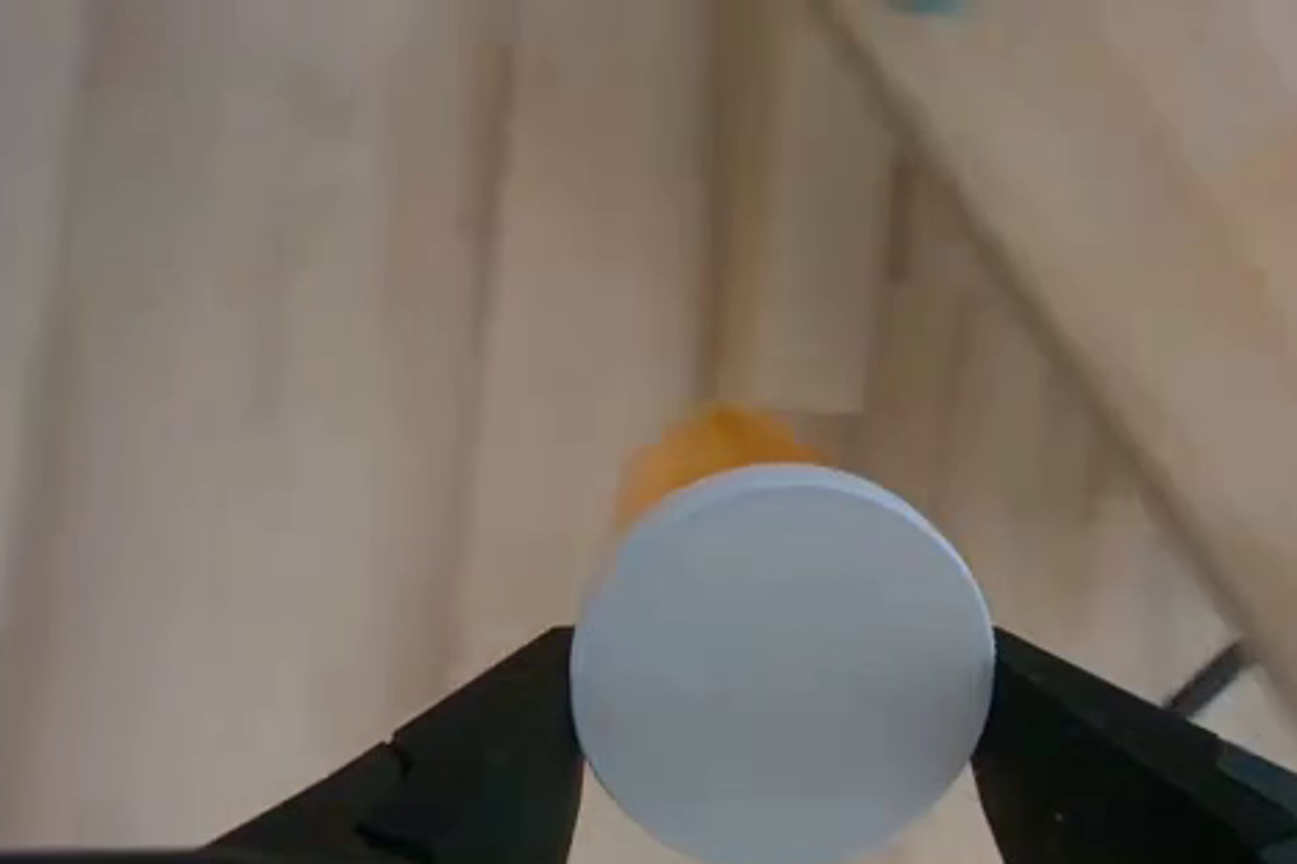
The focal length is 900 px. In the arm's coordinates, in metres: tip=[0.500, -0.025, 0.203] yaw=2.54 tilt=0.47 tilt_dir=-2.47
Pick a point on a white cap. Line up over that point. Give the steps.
White cap: at (781, 654)
Spot straight below the gripper: (785, 653)
Gap right in the image ≈ -0.005 m
Gap up in the image ≈ 0.002 m
Image right, in the arm's axes = (cos(yaw), sin(yaw)) = (cos(2.54), sin(2.54)) = (-0.824, 0.566)
Image up, in the arm's axes = (-sin(yaw), cos(yaw)) = (-0.566, -0.824)
Move = gap right * image right + gap up * image up = -0.005 * (-0.824, 0.566) + 0.002 * (-0.566, -0.824) = (0.003, -0.004) m
New position = tip + move = (0.500, -0.025) + (0.003, -0.004) = (0.503, -0.029) m
Distance to move = sqrt(0.003^2 + (-0.004)^2) = 0.005 m
Already lined up (within 0.02 m)? 0.005 < 0.02, so yes
